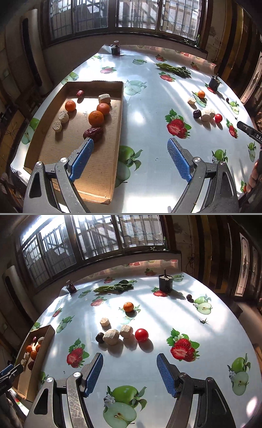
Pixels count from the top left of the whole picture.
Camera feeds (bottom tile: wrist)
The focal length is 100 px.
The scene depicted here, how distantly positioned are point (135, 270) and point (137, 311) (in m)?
0.40

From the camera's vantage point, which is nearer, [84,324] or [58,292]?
[84,324]

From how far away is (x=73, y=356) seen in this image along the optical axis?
9.09 inches

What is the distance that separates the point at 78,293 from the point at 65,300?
10.6cm

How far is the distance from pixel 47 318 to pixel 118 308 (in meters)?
0.44

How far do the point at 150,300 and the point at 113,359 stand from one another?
0.786 feet

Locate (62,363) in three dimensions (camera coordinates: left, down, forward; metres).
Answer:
(0.185, 0.098, 0.219)

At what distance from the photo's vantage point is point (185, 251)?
0.88 meters

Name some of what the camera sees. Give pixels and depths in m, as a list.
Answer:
- dark plum [100,337]: 0.235 m
- dark pot [165,283]: 0.340 m
- red tomato [141,334]: 0.215 m
- small dark jar [71,287]: 0.592 m
- orange [128,306]: 0.300 m

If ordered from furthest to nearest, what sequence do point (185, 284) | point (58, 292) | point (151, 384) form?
point (58, 292), point (185, 284), point (151, 384)

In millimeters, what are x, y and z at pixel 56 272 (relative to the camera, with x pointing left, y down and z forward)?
(1290, -977, 1213)

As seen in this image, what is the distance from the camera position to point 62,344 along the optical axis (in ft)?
0.88

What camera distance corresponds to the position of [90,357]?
22.2 cm

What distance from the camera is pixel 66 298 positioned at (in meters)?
0.56

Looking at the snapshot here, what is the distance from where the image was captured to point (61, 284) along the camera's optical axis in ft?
3.90

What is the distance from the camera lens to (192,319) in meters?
0.24

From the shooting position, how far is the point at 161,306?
306 millimetres

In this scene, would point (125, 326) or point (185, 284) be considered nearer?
point (125, 326)
